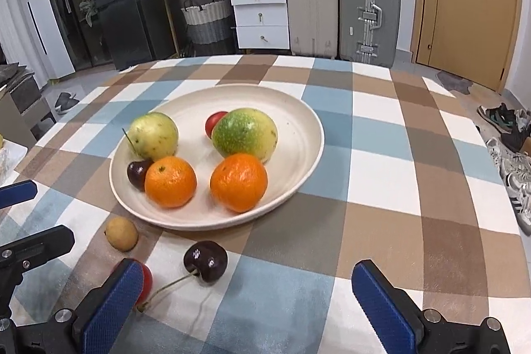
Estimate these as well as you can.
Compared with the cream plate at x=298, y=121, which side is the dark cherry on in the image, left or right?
Left

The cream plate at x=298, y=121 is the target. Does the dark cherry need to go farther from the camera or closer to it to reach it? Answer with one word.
Farther

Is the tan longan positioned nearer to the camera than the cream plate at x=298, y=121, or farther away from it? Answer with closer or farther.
Closer

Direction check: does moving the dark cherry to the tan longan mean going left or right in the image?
Left

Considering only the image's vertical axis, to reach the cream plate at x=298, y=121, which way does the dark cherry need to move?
Up

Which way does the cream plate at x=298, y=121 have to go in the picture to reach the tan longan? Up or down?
Down

